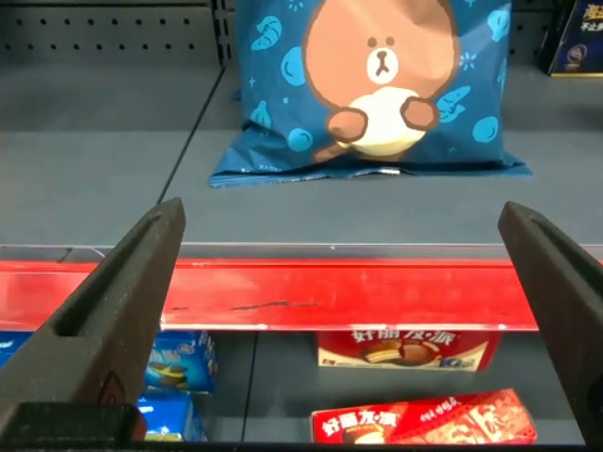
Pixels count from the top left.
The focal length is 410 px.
When pixel (104, 322) and the bear-print bag at (369, 87) are compared by distance to the camera, the closer is pixel (104, 322).
The direct distance between pixel (483, 53) and the bear-print bag at (369, 87) works out to 7.3 centimeters.
Seen from the camera, pixel (303, 180) lies at a depth of 28.4 centimeters.
Between pixel (113, 52) and pixel (300, 274), the one that lies farther from the camera is pixel (113, 52).
The picture puts pixel (179, 303) at a depth of 24.7 centimeters.
Looking through the camera, pixel (278, 84) is about 26.1 centimeters away.
The range from the camera to pixel (483, 53) is 25.1 centimeters.
